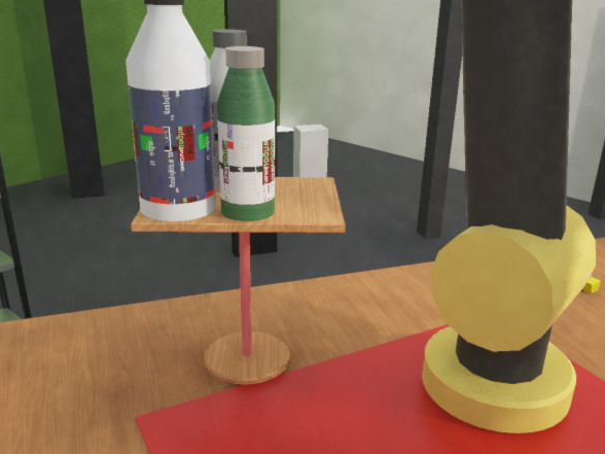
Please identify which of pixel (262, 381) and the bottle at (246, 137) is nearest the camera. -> bottle at (246, 137)
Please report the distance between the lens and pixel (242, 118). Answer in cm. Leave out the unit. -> 48.4
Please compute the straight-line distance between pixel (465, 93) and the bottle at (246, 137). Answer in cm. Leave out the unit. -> 18.4
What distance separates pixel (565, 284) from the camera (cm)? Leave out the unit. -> 49.7
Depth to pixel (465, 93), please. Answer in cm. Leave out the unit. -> 50.7
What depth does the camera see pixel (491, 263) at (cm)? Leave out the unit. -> 50.0
